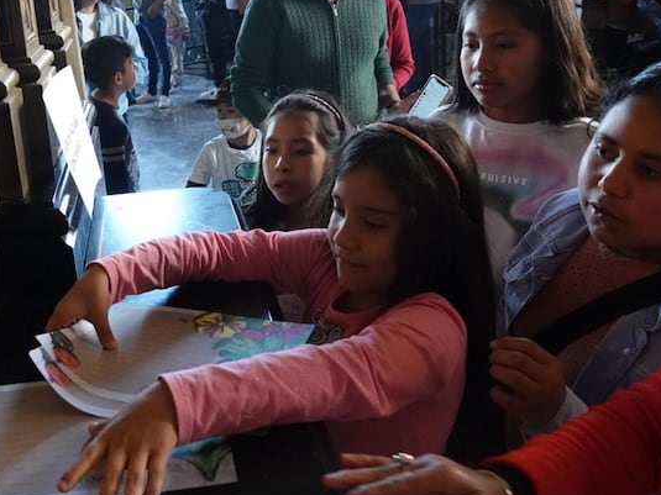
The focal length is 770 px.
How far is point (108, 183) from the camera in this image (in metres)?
2.55

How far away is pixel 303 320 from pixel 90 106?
0.99 metres

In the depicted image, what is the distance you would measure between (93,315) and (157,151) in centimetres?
410

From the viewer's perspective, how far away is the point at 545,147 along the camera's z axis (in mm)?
1508

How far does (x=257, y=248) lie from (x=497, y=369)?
406 mm

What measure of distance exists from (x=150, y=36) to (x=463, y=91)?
549 cm

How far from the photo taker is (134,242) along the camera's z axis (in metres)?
1.29

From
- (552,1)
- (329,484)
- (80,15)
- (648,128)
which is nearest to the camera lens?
(329,484)

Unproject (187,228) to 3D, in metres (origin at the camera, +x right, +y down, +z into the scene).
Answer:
(-0.25, -0.03, 1.36)

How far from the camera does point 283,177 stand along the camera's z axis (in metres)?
1.62

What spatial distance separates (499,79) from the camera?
4.90 feet

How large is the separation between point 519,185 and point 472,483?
863 millimetres

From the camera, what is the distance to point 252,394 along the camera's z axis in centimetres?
78

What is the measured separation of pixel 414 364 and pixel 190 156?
409 centimetres

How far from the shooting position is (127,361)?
0.92m

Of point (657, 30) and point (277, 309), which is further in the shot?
point (657, 30)

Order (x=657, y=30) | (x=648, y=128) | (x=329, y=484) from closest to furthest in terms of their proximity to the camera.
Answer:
(x=329, y=484) → (x=648, y=128) → (x=657, y=30)

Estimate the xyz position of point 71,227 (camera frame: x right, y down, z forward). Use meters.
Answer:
(-0.40, -0.03, 1.17)

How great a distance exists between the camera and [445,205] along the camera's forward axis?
3.38ft

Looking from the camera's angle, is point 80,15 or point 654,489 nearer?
point 654,489

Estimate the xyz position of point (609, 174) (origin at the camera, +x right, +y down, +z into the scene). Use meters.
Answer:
(0.36, -0.10, 1.04)

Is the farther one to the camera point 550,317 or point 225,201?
point 225,201

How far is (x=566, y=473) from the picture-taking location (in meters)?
0.82
